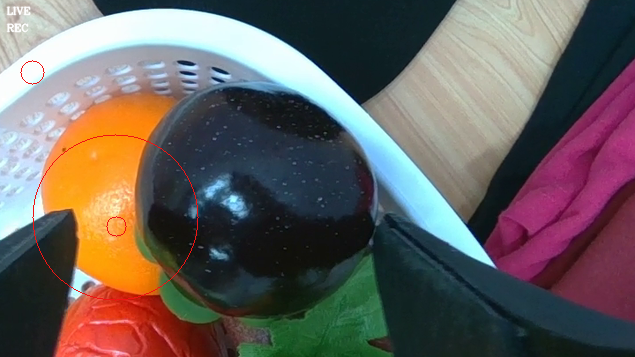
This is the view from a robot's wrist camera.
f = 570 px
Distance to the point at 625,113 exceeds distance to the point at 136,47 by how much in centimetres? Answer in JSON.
{"value_cm": 7.9}
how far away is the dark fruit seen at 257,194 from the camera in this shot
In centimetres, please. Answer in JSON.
{"value_cm": 12.7}
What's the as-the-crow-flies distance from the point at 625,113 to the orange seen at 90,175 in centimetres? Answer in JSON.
{"value_cm": 20.7}
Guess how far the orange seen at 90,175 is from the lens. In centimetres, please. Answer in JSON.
{"value_cm": 18.1}
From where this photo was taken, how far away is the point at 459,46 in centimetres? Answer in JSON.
{"value_cm": 26.7}
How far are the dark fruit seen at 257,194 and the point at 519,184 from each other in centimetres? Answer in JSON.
{"value_cm": 16.9}
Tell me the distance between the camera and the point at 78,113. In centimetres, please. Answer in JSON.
{"value_cm": 19.3}
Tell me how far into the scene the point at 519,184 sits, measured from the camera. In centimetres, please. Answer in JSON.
{"value_cm": 26.3}
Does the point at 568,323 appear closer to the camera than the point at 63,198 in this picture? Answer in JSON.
{"value": true}
